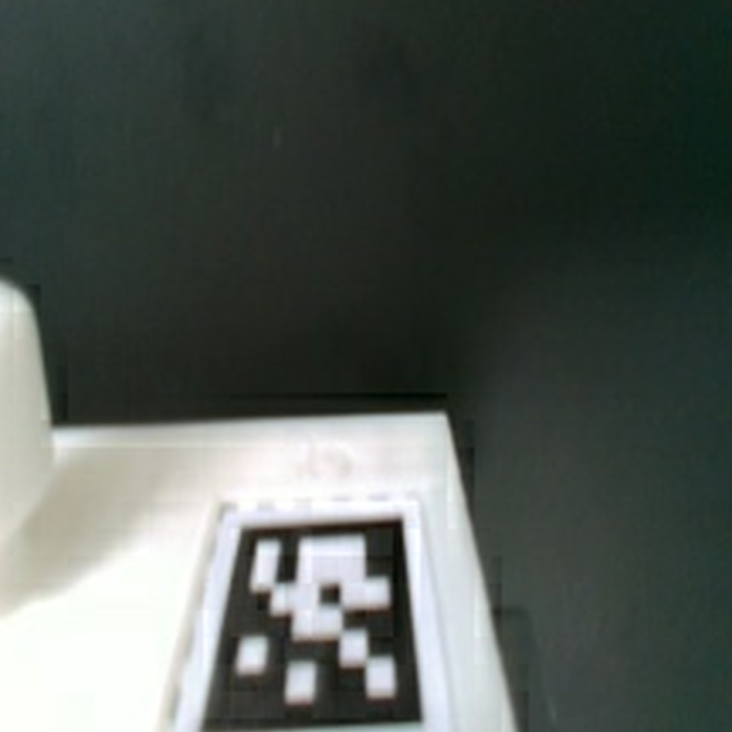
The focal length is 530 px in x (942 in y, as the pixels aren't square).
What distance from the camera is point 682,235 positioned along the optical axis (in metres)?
0.094

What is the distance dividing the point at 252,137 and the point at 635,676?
9.7 centimetres

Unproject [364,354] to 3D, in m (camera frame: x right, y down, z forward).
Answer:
(0.000, -0.001, 0.097)

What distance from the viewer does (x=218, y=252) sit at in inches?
3.67

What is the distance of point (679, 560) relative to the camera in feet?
0.349

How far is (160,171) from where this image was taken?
0.297 feet

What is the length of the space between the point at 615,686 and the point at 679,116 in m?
0.065

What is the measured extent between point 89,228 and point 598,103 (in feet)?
0.286

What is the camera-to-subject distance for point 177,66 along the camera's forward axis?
0.087 m

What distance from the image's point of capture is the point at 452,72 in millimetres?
89

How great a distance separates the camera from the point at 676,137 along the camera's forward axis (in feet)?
0.300

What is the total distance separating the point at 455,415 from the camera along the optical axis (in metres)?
0.100

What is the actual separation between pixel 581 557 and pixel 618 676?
1.9cm

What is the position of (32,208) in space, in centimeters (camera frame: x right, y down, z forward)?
(-5.6, -1.5, 9.1)
